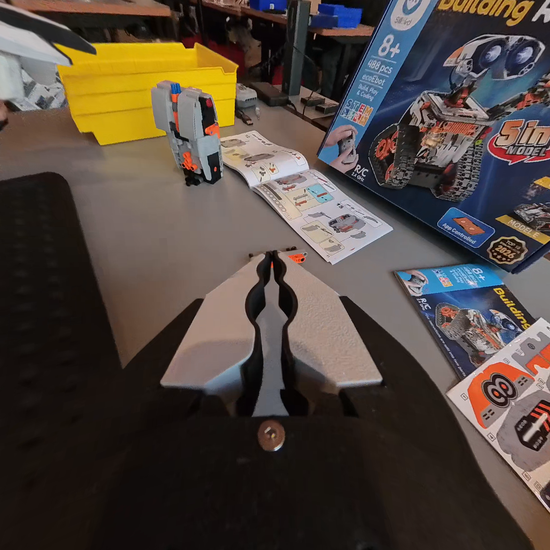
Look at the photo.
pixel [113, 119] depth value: 39.3 cm
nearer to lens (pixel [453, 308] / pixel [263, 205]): pixel [453, 308]
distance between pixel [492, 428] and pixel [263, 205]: 33.5 cm
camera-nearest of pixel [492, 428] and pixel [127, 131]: pixel [492, 428]
